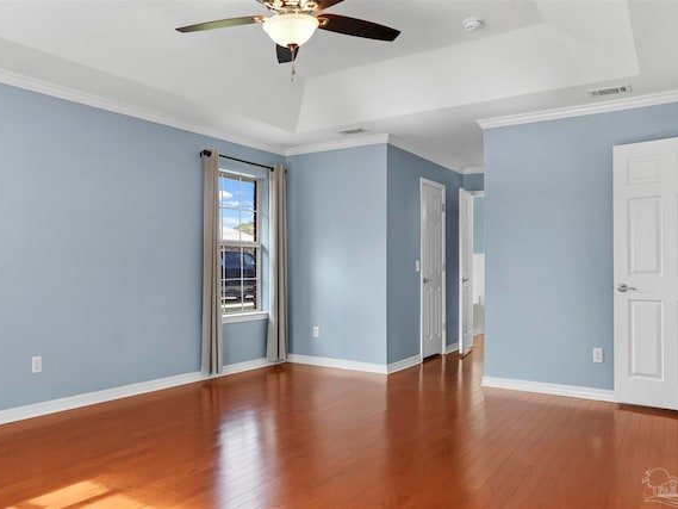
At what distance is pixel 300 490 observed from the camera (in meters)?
2.75

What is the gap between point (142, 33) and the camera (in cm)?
383

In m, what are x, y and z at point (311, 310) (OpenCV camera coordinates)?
(-0.32, 0.65, 6.27)

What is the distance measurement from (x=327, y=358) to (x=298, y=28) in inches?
166

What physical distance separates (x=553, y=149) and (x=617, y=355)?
6.17 feet

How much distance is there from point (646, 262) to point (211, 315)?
3893mm

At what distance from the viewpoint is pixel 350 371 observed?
587 cm

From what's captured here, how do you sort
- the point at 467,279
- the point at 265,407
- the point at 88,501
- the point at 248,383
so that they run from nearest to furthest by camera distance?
the point at 88,501
the point at 265,407
the point at 248,383
the point at 467,279

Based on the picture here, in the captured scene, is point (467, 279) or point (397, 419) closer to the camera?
point (397, 419)

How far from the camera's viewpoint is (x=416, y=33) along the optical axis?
13.9 feet

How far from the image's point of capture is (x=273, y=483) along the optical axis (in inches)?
112

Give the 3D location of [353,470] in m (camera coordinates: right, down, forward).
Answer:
(0.08, 1.22, 3.04)

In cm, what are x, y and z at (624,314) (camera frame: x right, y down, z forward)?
(233, 49, 445)

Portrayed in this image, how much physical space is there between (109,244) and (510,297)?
3684 millimetres

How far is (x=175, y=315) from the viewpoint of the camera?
16.9 feet

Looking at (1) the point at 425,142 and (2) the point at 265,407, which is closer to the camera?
(2) the point at 265,407

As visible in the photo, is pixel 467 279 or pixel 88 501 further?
pixel 467 279

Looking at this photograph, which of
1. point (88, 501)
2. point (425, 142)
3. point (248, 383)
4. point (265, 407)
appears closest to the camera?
point (88, 501)

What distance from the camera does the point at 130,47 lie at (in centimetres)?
387

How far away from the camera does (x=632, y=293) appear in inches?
174

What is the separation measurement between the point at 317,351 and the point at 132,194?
8.88 feet

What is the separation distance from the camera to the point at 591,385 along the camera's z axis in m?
4.72

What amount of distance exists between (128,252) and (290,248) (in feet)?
7.07
